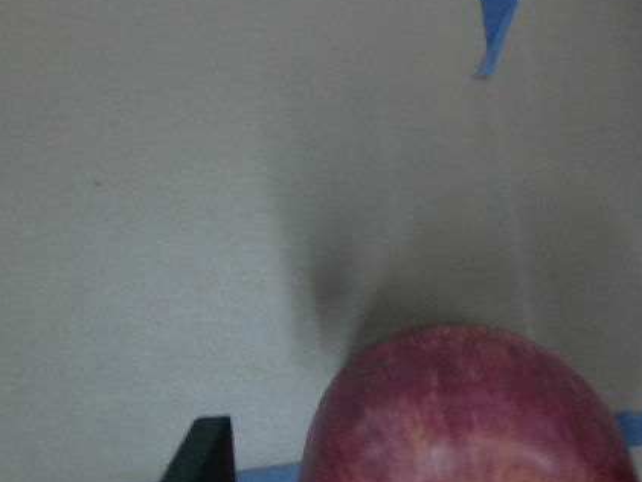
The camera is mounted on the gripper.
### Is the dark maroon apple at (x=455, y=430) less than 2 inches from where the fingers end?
yep

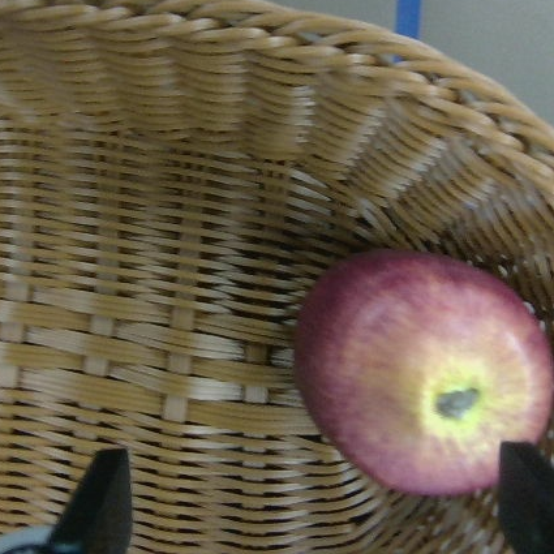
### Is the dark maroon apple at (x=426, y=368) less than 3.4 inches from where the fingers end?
yep

